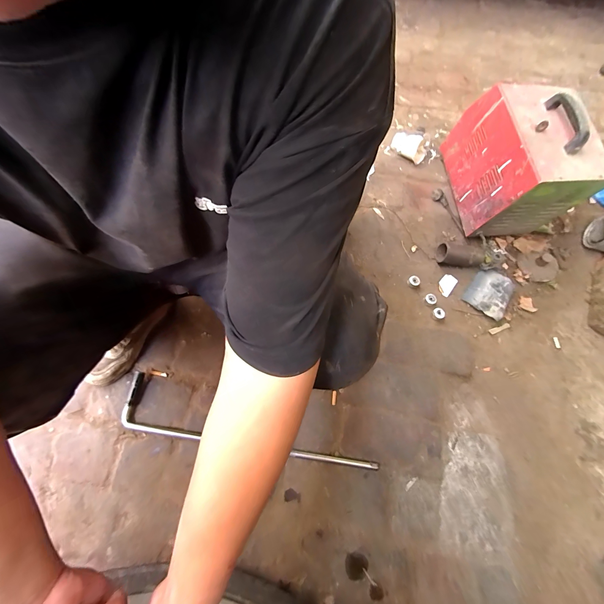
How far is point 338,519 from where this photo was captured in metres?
0.577

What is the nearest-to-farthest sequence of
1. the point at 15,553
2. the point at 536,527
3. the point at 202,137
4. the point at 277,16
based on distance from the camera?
the point at 277,16, the point at 202,137, the point at 15,553, the point at 536,527

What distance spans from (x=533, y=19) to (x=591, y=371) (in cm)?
144.8

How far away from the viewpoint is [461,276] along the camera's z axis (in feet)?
2.670

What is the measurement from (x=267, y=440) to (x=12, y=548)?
0.753 ft

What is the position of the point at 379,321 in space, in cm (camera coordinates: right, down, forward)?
(9.7, 2.4, 34.3)

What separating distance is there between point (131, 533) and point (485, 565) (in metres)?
0.725

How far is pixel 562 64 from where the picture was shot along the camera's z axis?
3.874 ft

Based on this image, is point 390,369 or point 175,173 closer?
point 175,173

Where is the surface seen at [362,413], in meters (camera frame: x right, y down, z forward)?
(0.142, 0.263, 0.651)

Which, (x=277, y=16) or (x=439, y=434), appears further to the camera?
(x=439, y=434)

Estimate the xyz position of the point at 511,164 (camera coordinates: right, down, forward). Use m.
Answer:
(0.508, -0.332, 0.666)

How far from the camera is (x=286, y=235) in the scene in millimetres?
184

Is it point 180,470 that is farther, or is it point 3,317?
point 180,470

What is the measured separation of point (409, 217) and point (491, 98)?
338mm

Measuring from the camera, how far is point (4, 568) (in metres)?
0.221

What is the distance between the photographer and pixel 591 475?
627mm

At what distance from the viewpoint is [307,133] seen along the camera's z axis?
15.6cm

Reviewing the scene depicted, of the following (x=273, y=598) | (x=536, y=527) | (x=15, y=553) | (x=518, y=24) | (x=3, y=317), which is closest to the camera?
(x=15, y=553)

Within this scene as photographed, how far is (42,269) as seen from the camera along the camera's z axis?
1.111 ft

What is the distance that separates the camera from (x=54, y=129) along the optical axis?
0.486 feet

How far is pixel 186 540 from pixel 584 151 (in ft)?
3.311

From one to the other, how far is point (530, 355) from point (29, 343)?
1029mm
